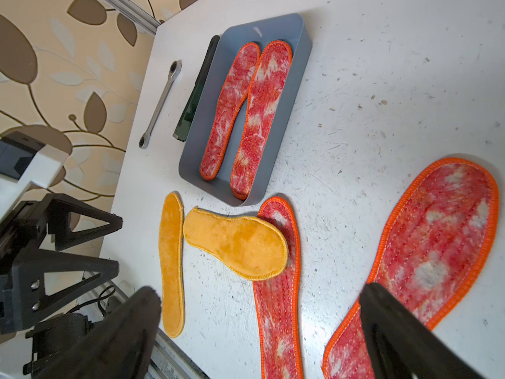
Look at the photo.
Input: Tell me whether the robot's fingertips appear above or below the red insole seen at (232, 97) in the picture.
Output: Below
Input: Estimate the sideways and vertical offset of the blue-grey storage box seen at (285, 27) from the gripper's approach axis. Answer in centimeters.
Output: Right: 4.3 centimeters, up: 11.2 centimeters
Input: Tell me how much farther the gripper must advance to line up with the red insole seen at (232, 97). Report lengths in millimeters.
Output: 359 millimeters
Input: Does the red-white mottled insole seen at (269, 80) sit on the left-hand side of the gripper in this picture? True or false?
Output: False
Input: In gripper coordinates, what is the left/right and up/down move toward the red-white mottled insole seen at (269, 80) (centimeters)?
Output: Right: 1.9 centimeters, up: 4.3 centimeters
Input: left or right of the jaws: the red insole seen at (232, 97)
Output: Left
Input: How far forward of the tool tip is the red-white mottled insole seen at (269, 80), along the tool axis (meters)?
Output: 0.319 meters
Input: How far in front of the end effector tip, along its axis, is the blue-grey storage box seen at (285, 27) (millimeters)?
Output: 342 millimeters
